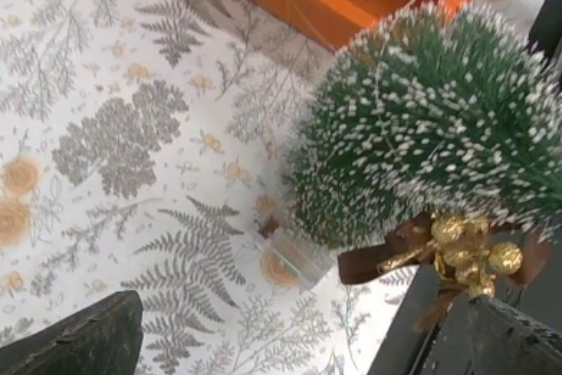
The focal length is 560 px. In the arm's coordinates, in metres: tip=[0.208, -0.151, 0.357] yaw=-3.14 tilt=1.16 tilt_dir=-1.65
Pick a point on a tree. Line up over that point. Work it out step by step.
Tree: pixel (439, 115)
Where the gripper would land: (223, 371)
Error right in the picture: about 0.047 m
Error up in the picture: about 0.068 m
Picture right, in the arm's axes = (cos(yaw), sin(yaw)) = (cos(-3.14), sin(-3.14)) = (-1.000, -0.002)
Picture up, in the arm's axes = (-sin(yaw), cos(yaw)) = (0.002, -1.000)
Move = error right * picture right + error up * picture up = 0.047 * (-1.000, -0.002) + 0.068 * (0.002, -1.000) = (-0.047, -0.068) m
Goal = tip + move = (0.208, -0.151) + (-0.047, -0.068) = (0.161, -0.219) m
Length of the move = sqrt((-0.047)^2 + (-0.068)^2) = 0.083 m
Lined up already (within 0.02 m)? 0.083 >= 0.02, so no
